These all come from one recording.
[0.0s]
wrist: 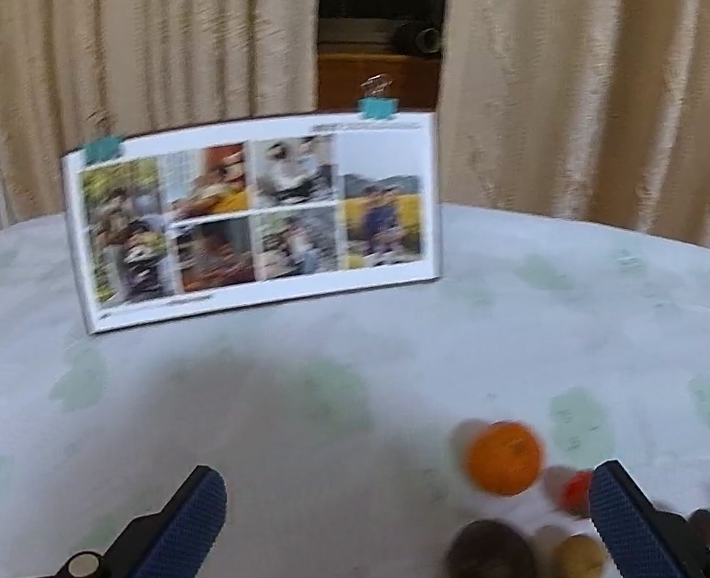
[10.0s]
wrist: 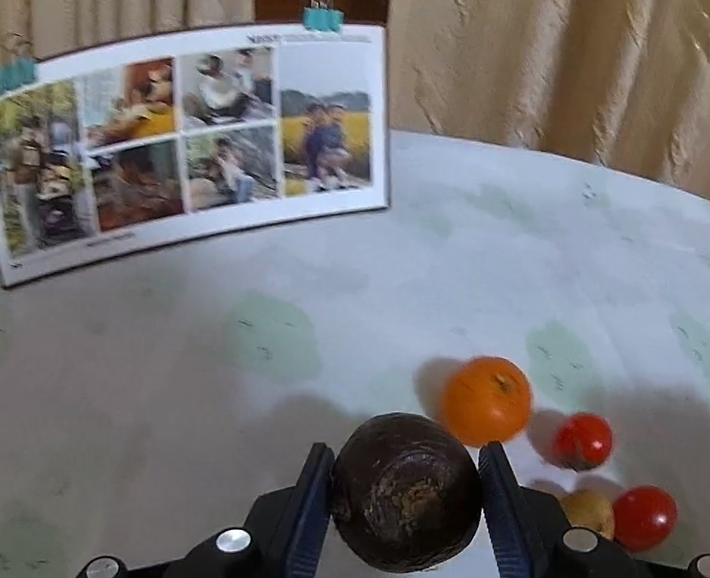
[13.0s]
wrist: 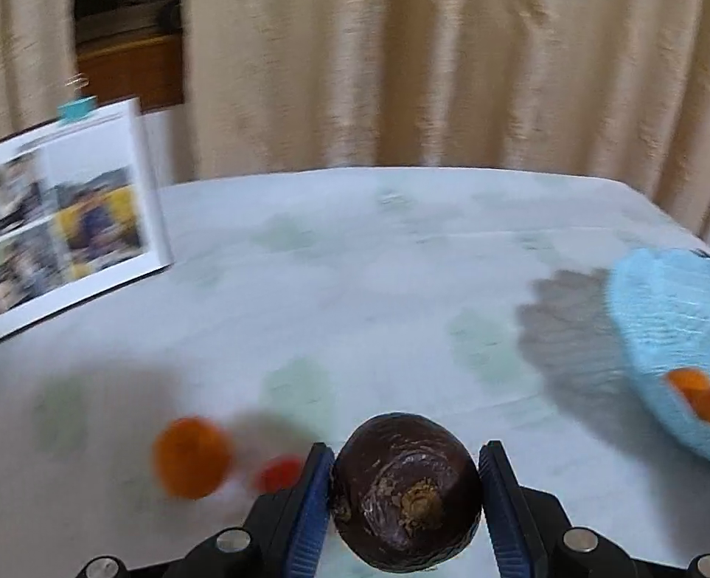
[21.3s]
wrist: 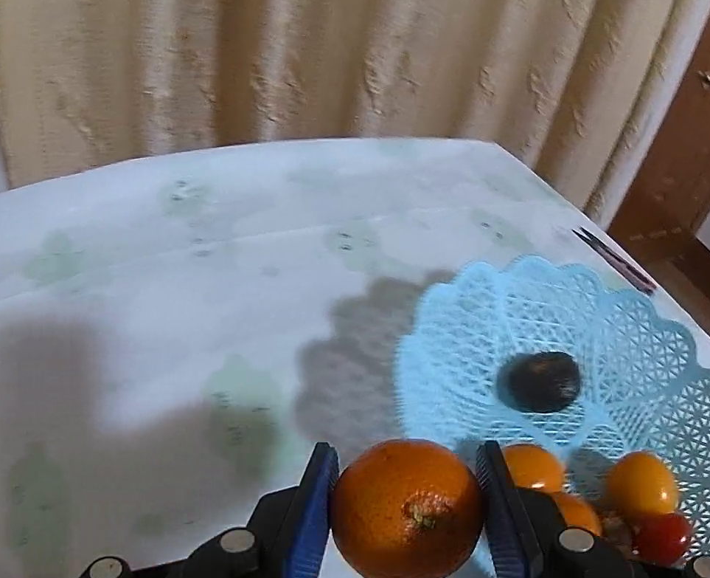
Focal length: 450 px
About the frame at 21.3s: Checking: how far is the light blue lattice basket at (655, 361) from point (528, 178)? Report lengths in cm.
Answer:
Somewhere around 29.9 centimetres.
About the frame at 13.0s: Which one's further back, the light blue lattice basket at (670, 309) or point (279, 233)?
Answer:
Point (279, 233) is farther.
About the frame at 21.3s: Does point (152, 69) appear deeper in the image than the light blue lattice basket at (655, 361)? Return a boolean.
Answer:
True
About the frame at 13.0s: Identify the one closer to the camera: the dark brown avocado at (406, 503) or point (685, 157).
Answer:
The dark brown avocado at (406, 503), by the look of it.
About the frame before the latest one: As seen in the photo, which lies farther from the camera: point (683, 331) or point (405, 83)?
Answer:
point (405, 83)
